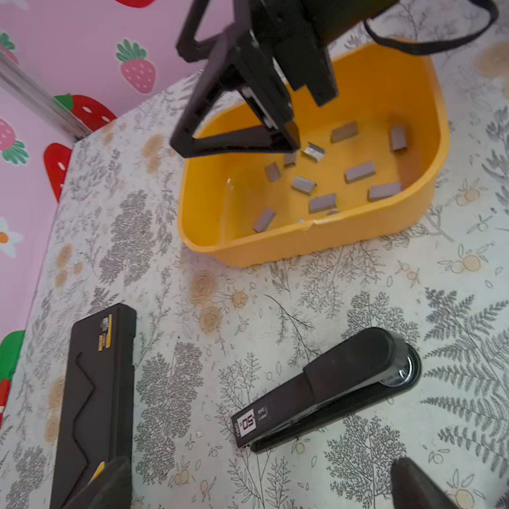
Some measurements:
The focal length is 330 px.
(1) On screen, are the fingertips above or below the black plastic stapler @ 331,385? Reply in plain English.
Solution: In the image, the fingertips are below the black plastic stapler @ 331,385.
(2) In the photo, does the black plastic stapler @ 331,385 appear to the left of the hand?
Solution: no
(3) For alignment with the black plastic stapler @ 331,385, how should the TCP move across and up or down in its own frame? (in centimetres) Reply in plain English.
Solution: In the tool frame, pointing the fingers straight at the black plastic stapler @ 331,385 calls for a shift of 4.7 cm to the right and 6.5 cm down.
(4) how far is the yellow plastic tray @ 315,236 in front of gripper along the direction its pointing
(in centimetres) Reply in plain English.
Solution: The gripper's remaining advance to be level with the yellow plastic tray @ 315,236 is 20.2 cm.
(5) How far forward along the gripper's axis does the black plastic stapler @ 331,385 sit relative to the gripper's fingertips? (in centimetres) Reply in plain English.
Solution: The approach depth from the fingertips to the black plastic stapler @ 331,385 is about 10.5 cm.
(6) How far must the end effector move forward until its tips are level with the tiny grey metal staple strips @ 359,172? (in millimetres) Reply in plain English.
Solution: Measured along the approach axis, the fingertips are short of the tiny grey metal staple strips @ 359,172 by 270 mm.
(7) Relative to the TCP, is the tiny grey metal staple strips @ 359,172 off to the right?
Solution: yes
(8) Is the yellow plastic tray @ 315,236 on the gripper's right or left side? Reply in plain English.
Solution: With respect to the fingers, the yellow plastic tray @ 315,236 is located on the right.
